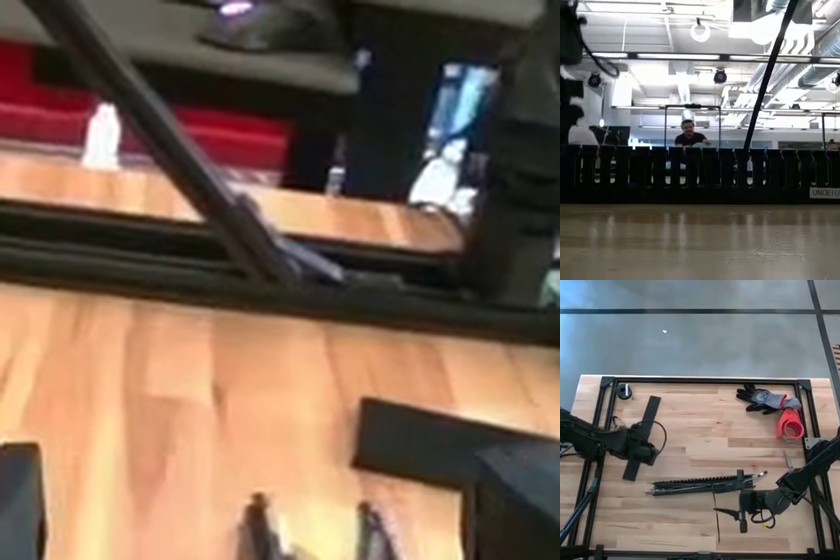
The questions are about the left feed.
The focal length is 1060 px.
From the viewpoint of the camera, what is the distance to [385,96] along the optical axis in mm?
983

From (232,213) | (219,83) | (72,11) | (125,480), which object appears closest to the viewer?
(125,480)

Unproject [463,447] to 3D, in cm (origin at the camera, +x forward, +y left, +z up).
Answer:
(52.6, -8.8, -8.2)

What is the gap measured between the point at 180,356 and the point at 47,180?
0.213 meters

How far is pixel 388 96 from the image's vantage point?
0.981 meters

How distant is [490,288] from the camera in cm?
63.7

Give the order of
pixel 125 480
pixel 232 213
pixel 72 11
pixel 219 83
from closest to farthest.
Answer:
pixel 125 480, pixel 72 11, pixel 232 213, pixel 219 83

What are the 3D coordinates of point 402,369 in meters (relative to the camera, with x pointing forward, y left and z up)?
(0.588, -0.065, -0.049)

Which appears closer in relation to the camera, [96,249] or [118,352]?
[118,352]

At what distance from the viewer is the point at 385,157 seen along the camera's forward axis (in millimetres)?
1006

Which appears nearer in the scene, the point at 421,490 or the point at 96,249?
the point at 421,490

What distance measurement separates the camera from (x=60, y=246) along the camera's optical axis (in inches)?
24.25

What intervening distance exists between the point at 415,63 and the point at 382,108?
50mm

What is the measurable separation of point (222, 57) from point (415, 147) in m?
0.197

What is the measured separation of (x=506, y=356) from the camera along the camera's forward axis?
619mm

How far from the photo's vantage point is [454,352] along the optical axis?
2.010 feet

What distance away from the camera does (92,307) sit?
23.11 inches

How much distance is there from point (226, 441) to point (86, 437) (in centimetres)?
6.7

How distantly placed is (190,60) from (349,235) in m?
0.293

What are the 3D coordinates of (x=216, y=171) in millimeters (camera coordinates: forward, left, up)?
(578, 36, 59)

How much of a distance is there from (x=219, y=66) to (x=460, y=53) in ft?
0.697

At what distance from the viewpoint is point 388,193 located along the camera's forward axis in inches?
40.13

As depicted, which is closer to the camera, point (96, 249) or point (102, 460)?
point (102, 460)
